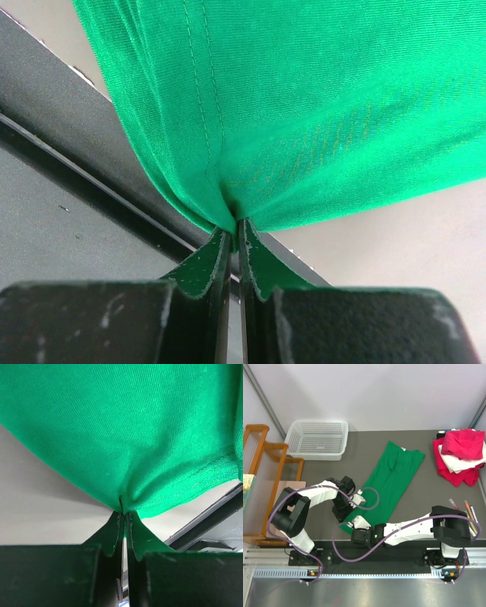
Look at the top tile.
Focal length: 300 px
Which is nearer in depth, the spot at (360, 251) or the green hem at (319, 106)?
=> The green hem at (319, 106)
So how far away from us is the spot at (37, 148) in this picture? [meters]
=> 0.122 meters
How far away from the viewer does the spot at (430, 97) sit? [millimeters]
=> 133 millimeters
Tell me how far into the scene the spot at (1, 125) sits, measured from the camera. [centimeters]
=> 11.5 centimeters
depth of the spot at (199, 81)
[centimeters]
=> 11.4 centimeters
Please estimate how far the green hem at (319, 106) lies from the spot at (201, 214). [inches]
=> 2.7 inches
